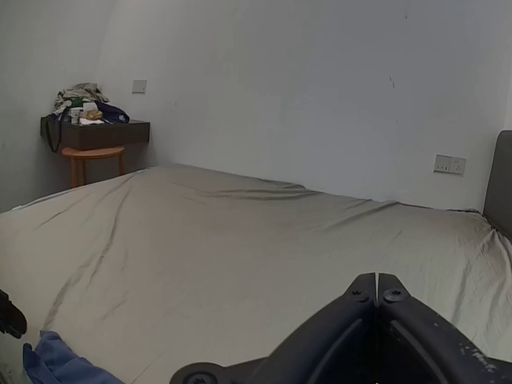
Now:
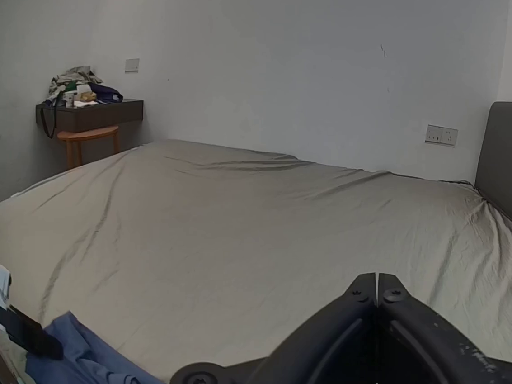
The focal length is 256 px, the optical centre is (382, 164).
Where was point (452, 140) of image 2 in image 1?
[460, 169]
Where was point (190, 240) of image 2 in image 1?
[202, 272]
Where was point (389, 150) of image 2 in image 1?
[398, 180]
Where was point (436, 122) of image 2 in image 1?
[444, 152]
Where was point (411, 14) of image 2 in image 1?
[419, 44]
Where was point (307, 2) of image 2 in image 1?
[316, 31]
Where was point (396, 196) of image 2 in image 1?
[407, 227]
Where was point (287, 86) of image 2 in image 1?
[296, 115]
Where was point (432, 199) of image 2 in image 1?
[443, 229]
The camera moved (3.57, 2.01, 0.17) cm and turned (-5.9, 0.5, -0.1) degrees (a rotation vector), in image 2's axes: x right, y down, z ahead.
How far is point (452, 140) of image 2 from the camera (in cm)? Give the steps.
Same point in image 1: (460, 169)
Lens distortion: small
Corrected for the turn = (460, 169) rotated by (5.9, -0.5, 0.1) degrees = (458, 143)
Shift in x = 458 - 452 = 6 px, too small to triangulate
Depth by eye ~ 141.3 cm
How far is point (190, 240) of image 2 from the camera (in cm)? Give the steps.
Same point in image 1: (202, 272)
Lens distortion: too large to triangulate
Depth by eye ~ 51.4 cm
